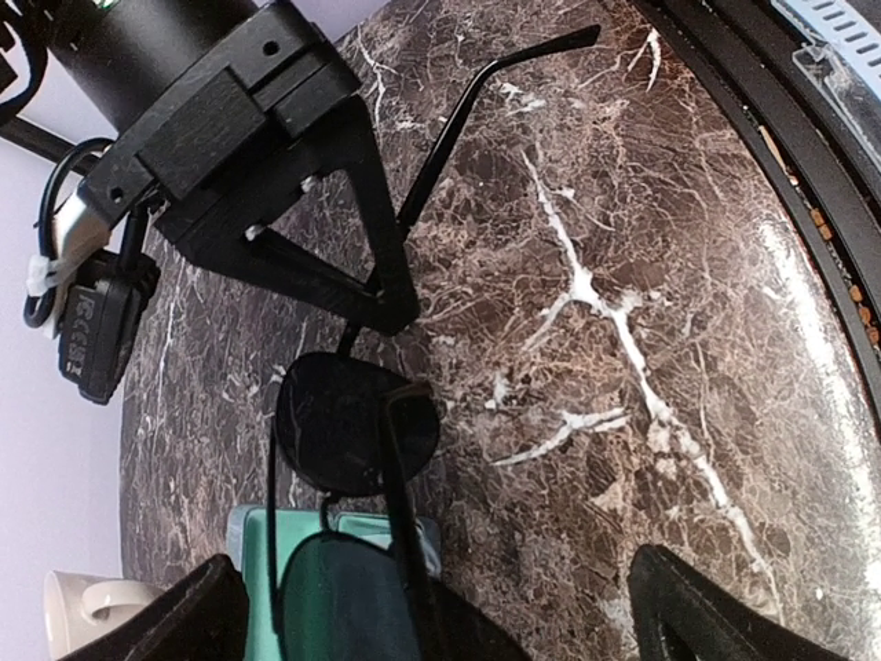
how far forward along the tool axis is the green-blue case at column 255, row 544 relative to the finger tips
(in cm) Approx. 8.6 cm
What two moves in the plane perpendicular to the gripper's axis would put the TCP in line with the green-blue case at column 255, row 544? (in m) Left: 0.090 m / down: 0.095 m
